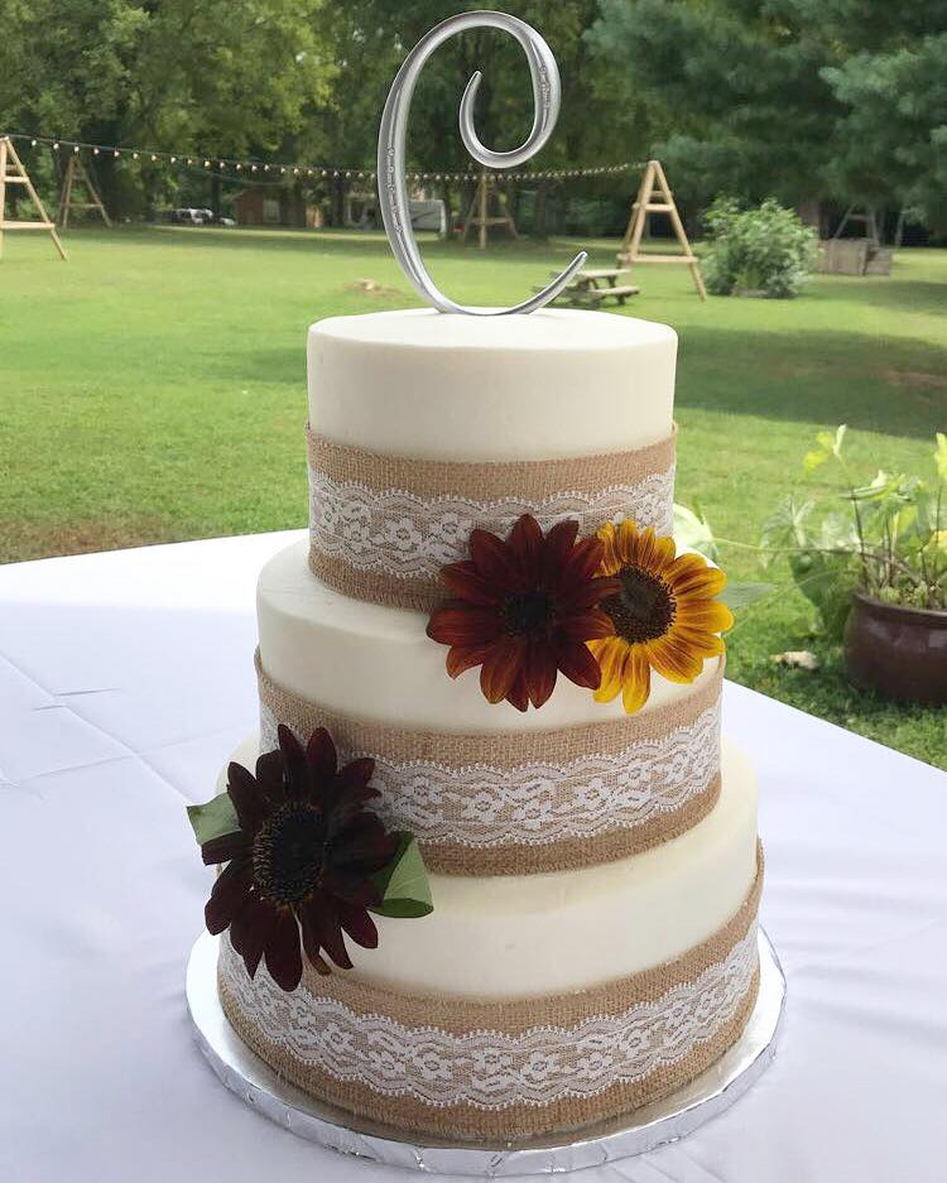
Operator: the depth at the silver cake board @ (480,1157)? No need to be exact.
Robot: Approximately 90 cm.
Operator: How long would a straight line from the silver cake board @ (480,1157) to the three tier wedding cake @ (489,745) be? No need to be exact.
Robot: Approximately 19 cm.
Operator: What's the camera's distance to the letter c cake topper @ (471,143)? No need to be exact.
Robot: Approximately 97 cm.
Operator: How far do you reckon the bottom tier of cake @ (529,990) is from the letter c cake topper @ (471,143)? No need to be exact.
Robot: Approximately 41 cm.
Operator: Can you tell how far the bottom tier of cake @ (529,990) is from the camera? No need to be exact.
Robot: Approximately 90 cm.
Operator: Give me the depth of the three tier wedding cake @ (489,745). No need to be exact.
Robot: Approximately 88 cm.
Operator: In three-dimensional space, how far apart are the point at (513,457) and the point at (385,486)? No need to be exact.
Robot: Approximately 6 cm.
